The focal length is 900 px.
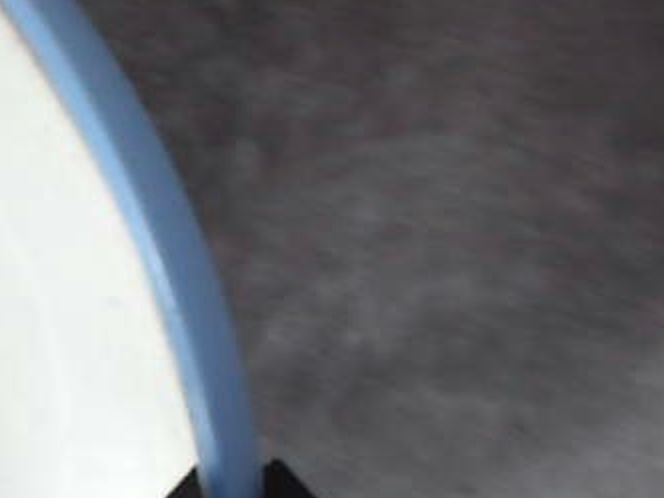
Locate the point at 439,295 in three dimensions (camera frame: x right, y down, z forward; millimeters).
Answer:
(25, 11, 217)

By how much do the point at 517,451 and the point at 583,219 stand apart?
0.055 metres

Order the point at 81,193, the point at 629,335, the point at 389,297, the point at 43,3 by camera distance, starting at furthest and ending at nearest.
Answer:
the point at 389,297
the point at 629,335
the point at 81,193
the point at 43,3

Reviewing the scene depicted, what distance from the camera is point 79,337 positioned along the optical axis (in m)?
0.135

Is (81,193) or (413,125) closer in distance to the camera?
(81,193)

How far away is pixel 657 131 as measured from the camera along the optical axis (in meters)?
0.196

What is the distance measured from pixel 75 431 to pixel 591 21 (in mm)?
136

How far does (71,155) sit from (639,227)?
0.125 meters

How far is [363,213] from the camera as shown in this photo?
222mm

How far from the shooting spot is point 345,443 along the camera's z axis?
230mm

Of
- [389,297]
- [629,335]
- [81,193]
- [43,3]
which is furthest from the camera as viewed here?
[389,297]

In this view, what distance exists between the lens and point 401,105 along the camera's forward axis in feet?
0.711

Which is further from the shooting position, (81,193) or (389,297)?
(389,297)

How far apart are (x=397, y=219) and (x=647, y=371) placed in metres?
0.064

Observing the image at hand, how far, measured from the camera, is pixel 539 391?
210mm

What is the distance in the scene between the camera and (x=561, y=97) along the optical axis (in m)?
0.203

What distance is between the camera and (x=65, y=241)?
0.131 m

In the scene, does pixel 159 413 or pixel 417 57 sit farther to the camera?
pixel 417 57

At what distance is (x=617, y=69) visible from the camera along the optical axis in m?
0.198

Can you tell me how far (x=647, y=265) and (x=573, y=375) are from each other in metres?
0.029

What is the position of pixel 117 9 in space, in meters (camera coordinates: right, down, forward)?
(-0.060, -0.067, 0.250)

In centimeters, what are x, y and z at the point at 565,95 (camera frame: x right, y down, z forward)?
(5.0, -3.3, 20.2)

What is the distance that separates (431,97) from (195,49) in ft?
0.220
